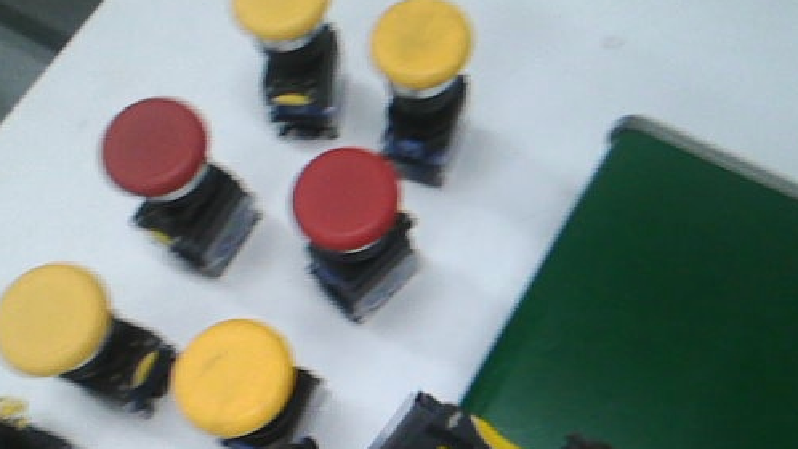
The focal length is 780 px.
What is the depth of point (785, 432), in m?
0.242
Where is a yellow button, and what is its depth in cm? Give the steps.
Pixel: (53, 319)
Edges: (34, 268), (68, 370)
Apparent size = √((68 - 34)² + (370 - 268)²) = 108 px
Real size ≈ 3.7 cm
Depth = focal length · real size / apparent size = 780 · 3.7 / 108 = 26.7 cm
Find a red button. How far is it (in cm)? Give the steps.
Pixel: (345, 191)
Edges: (294, 199), (398, 199)
Apparent size = 398 - 294 = 104 px
Real size ≈ 3.6 cm
Depth = focal length · real size / apparent size = 780 · 3.6 / 104 = 27.0 cm
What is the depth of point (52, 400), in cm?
32.6
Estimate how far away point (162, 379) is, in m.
0.315
